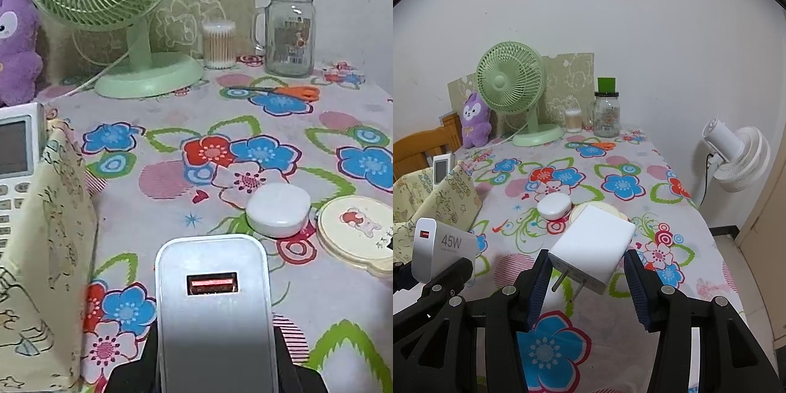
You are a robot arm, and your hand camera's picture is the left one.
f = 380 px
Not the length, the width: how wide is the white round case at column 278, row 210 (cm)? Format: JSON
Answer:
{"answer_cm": 4.7}
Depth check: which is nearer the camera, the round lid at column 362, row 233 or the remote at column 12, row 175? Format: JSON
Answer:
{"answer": "remote"}
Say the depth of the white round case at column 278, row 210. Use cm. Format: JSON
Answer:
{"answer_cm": 27.7}
